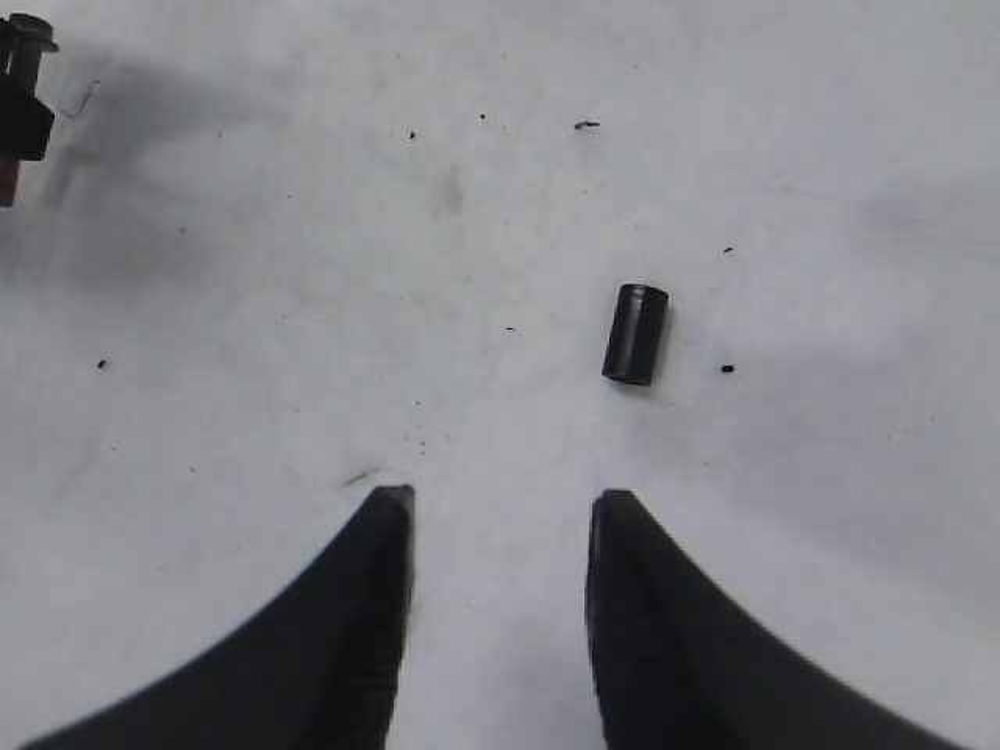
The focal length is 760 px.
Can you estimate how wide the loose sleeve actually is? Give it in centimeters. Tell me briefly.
A gripper closing on the loose sleeve needs an opening of about 1.9 centimetres.
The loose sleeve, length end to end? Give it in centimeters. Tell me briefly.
The longest side of the loose sleeve is approximately 3.6 centimetres.
